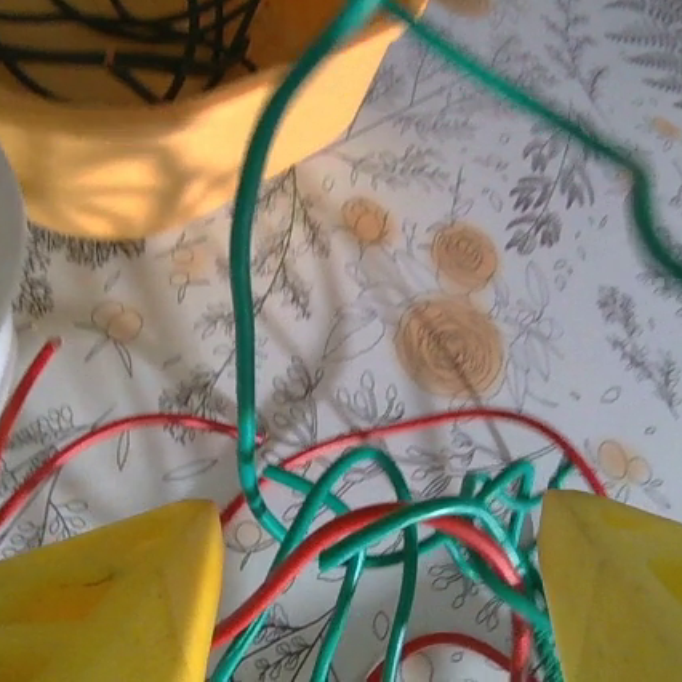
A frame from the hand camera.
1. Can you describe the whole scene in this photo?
Red and green wires or cords lie tangled between two yellow gripper fingers, with one green strand rising toward a yellow-orange container at the upper left. The container holds dark strands, and part of a white object shows at the left edge. Everything rests on a white surface printed with grey plant drawings and orange-tan flowers.
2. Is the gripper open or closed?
The gripper is open.
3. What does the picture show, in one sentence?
A gripper with yellow fingers is positioned over tangled red and green cords on a botanical-print surface, near a yellow-orange container.
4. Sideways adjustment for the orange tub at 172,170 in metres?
0.054 left
